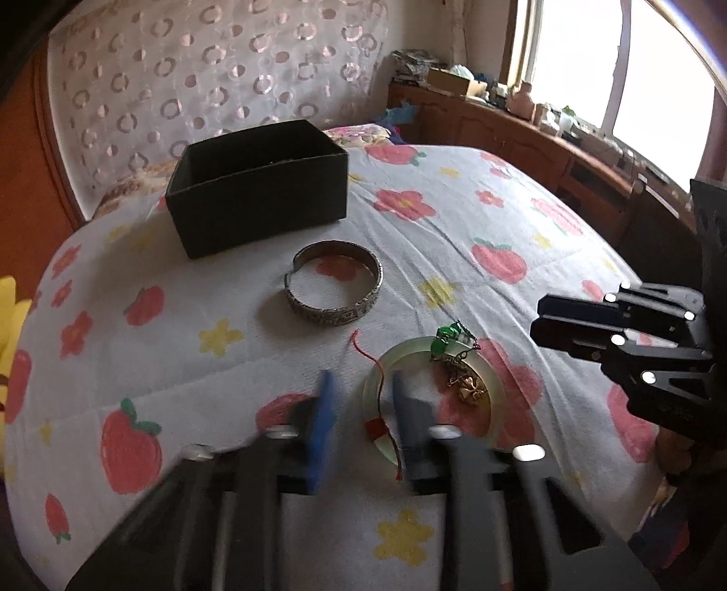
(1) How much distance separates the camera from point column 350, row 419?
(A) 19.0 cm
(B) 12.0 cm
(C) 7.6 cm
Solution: (B)
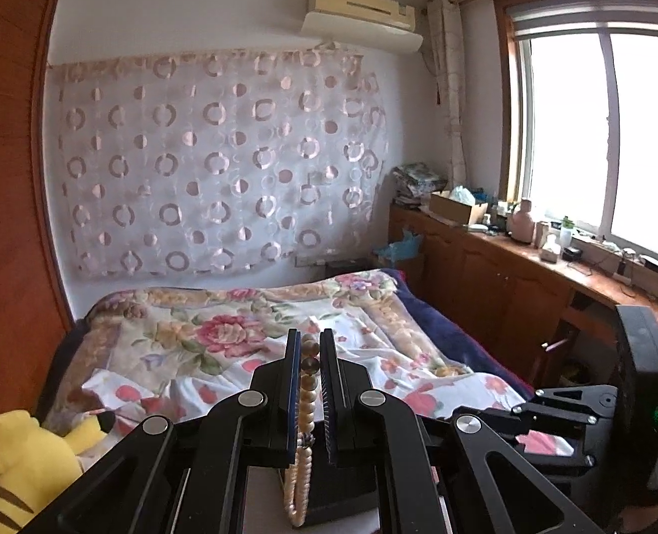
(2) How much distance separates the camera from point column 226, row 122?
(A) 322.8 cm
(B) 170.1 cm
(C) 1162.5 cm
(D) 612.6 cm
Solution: (B)
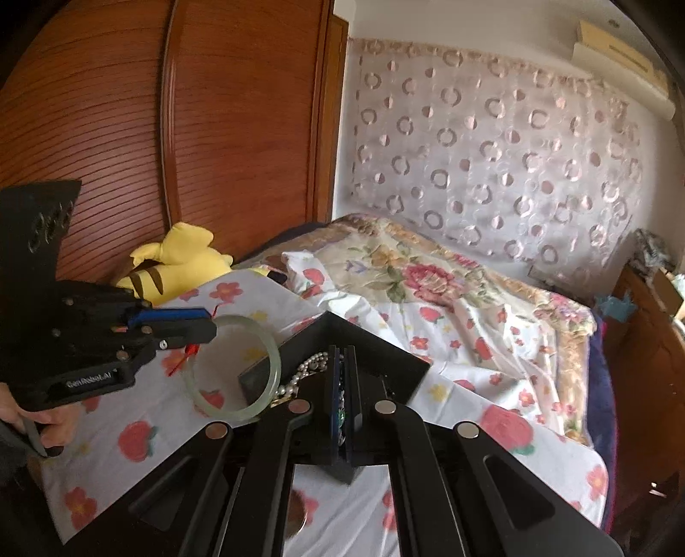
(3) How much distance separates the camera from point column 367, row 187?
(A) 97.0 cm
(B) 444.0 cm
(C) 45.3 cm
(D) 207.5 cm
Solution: (D)
